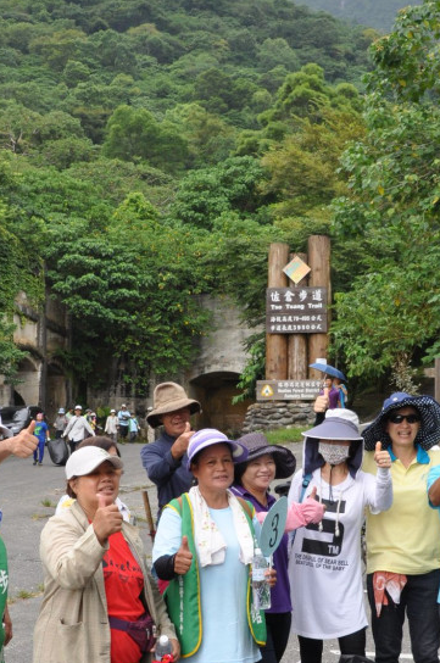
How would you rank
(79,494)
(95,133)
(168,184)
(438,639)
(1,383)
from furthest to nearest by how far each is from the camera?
(95,133)
(168,184)
(1,383)
(438,639)
(79,494)

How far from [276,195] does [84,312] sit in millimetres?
9202

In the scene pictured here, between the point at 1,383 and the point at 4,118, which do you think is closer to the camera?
the point at 1,383

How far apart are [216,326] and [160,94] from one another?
3438 centimetres

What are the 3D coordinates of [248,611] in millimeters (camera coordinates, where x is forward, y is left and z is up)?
(3469, -102, -1039)

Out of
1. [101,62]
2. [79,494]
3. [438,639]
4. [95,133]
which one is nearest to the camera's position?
[79,494]

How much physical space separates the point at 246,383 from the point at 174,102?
35.8 meters

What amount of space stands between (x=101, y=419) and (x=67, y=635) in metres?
29.6

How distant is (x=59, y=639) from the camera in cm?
310

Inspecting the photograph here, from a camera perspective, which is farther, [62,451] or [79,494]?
[62,451]

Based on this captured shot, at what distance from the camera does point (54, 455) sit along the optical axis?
19157 millimetres

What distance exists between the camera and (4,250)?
29.3 m

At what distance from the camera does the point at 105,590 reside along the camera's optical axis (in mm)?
3295

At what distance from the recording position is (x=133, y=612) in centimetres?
334

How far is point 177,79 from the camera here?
67.2 metres

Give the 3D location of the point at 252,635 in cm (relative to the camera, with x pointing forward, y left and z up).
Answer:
(346, -12, -113)

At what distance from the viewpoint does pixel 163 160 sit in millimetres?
48870

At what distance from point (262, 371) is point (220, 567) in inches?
908

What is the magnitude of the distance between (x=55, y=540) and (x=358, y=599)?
1.47 metres

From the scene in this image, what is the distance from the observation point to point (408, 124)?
46.2 ft

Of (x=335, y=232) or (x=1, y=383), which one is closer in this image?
(x=335, y=232)

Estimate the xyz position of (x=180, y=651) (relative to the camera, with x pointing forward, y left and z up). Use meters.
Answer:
(3.39, 0.14, -1.16)

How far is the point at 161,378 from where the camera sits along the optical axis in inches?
1275
